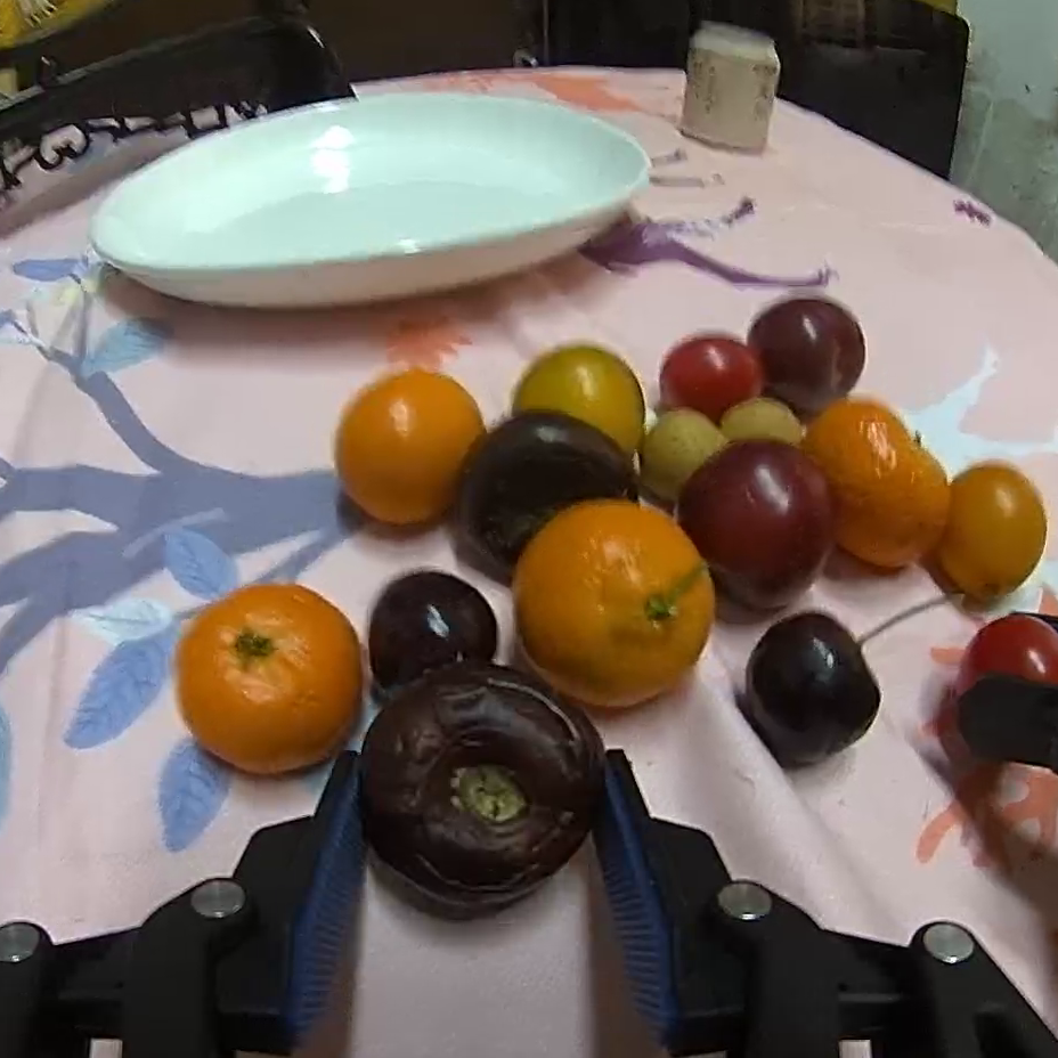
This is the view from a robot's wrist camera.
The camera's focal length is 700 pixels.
If a laser pointer held at the dark brown fruit @ (480, 773) put its dot on the cherry tomato @ (708, 372), in which direction across the image was it shining, right or left?
right

Copying the photo's arrangement of the cherry tomato @ (708, 372) and the dark brown fruit @ (480, 773) onto a shelf, which side would the cherry tomato @ (708, 372) occupy, right or left?
right

If the dark brown fruit @ (480, 773) and the cherry tomato @ (708, 372) were towed in a line straight toward the camera, would the dark brown fruit @ (480, 773) be in front?
yes

